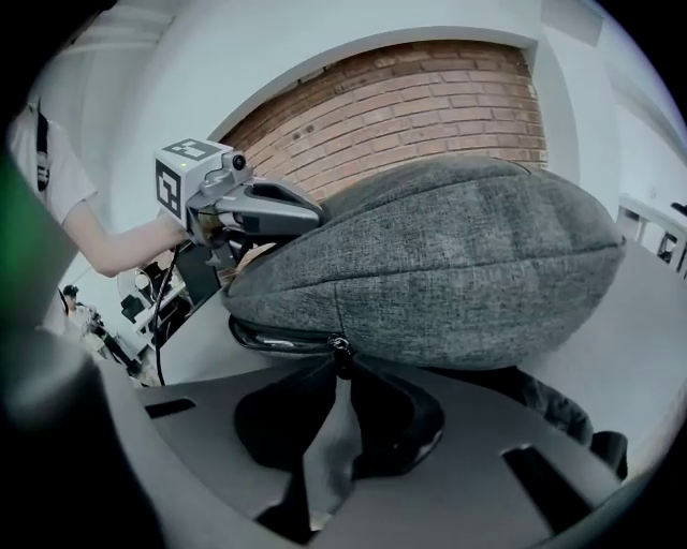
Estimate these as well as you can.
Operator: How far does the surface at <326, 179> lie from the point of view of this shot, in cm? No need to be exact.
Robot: 67 cm
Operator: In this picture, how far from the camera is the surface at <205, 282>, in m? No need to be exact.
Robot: 1.00 m
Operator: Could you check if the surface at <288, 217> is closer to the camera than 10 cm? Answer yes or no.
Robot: no
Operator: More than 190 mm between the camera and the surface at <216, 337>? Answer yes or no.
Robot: yes
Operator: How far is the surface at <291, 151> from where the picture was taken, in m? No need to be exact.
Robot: 0.62 m
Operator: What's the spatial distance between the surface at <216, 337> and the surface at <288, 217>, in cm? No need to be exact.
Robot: 31 cm
